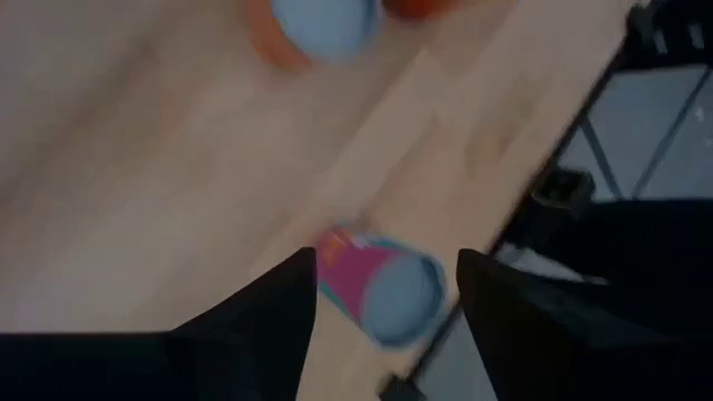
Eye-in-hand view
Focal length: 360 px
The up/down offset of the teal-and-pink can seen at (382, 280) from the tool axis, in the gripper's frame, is 59mm down.
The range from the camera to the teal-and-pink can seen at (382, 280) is 212mm.
